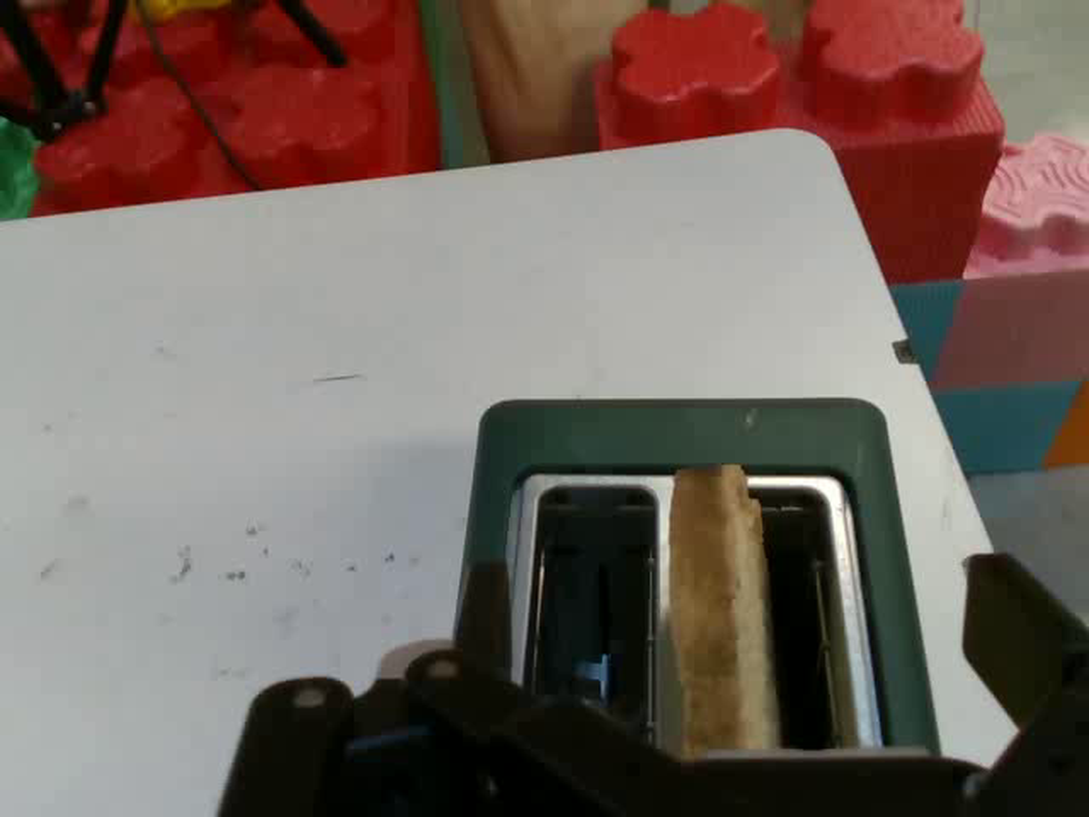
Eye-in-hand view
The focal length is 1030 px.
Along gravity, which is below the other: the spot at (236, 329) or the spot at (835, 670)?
The spot at (236, 329).
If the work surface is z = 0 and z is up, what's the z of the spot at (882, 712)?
Approx. 16.1 centimeters.
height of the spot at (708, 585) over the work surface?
Approx. 22.6 centimeters.
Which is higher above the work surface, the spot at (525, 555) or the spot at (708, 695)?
The spot at (708, 695).
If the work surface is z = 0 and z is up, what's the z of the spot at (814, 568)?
Approx. 15.0 centimeters.
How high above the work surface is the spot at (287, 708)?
Approx. 30.9 centimeters.
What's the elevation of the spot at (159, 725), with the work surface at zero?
Approx. 0.0 centimeters.
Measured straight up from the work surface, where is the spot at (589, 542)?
Approx. 13.5 centimeters.
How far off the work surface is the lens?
Approx. 42.3 centimeters.
